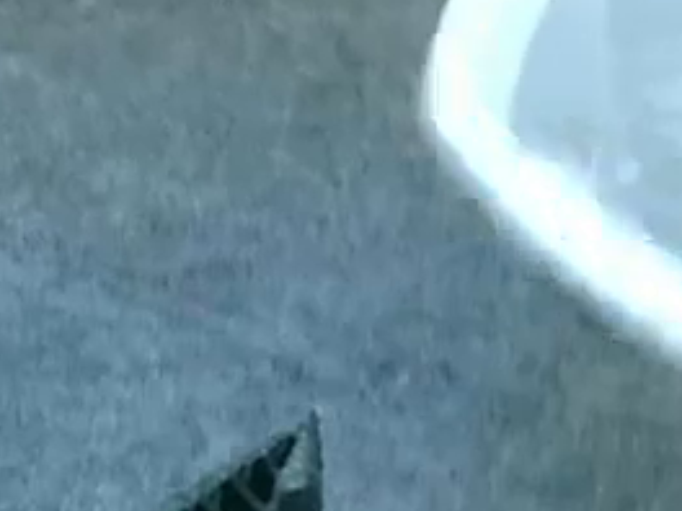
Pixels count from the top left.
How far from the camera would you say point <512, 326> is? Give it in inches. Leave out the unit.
11.2
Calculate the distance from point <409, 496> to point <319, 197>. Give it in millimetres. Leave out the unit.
83
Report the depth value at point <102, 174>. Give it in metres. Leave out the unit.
0.309
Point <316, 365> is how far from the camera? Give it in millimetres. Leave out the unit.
280
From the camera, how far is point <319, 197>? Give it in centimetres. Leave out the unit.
30.3
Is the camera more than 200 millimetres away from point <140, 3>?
yes
